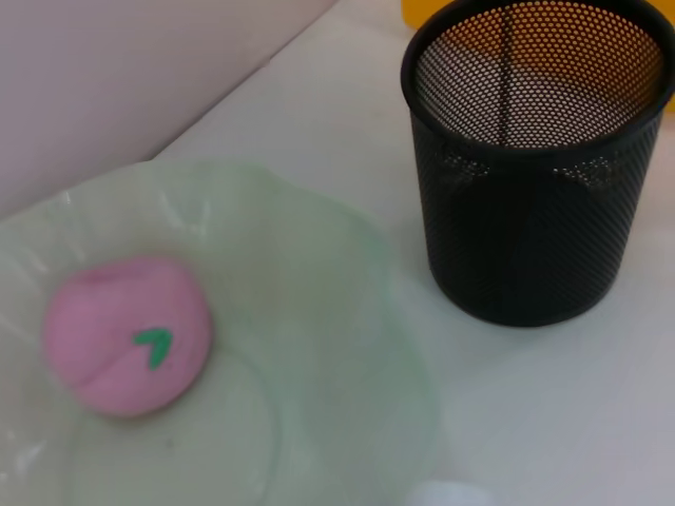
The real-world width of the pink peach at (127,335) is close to 6 cm.
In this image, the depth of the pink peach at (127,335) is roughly 25 cm.
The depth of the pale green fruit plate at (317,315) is 28 cm.
